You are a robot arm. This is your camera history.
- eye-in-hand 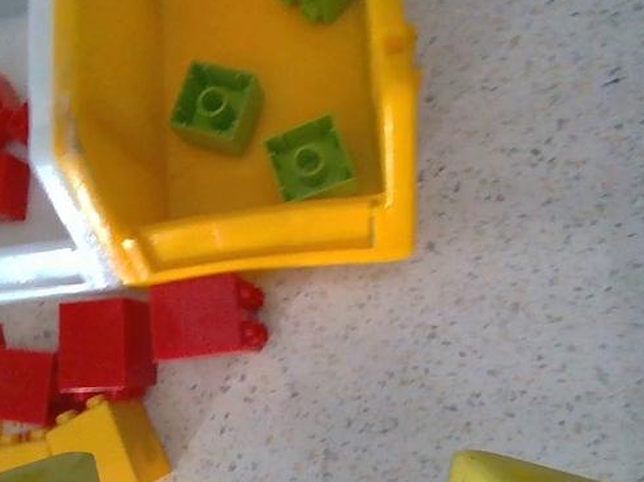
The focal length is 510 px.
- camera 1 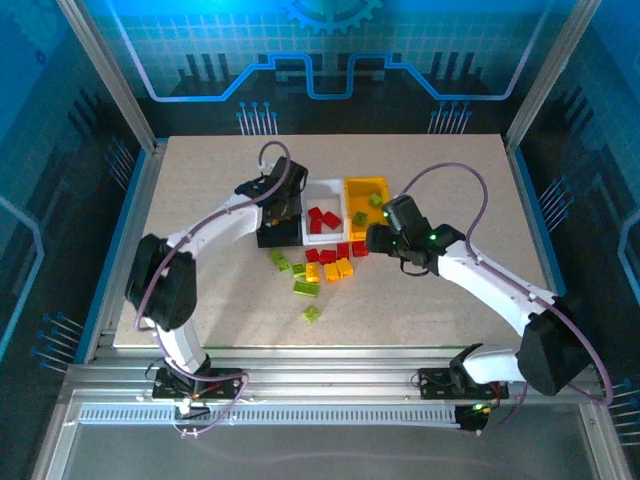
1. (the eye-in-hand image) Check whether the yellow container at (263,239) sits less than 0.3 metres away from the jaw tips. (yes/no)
yes
